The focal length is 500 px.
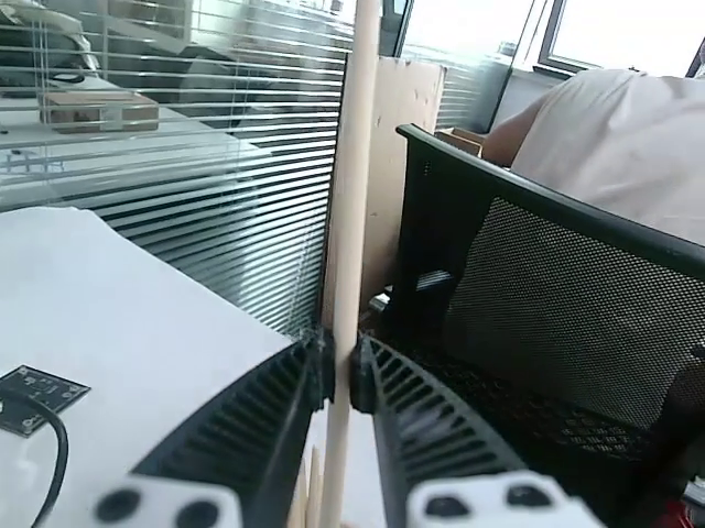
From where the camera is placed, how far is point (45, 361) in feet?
1.384

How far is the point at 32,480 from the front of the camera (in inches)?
12.94

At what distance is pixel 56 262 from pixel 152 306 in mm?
129

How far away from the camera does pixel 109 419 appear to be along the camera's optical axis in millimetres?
385

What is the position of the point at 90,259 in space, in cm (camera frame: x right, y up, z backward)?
(-28.6, -0.3, -56.3)

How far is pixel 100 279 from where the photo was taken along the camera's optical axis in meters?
0.531

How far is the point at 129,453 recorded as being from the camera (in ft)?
1.194

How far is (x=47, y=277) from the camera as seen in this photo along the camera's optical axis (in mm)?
518

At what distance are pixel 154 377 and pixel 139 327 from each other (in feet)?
0.231

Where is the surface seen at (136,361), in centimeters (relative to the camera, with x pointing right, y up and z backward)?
(-18.5, -9.2, -44.2)

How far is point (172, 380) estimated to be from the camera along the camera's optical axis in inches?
16.96

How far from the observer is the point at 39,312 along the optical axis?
47.0 cm

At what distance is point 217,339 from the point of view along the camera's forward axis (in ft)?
1.597

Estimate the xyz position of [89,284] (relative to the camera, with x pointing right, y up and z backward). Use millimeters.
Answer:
(-267, -29, -523)
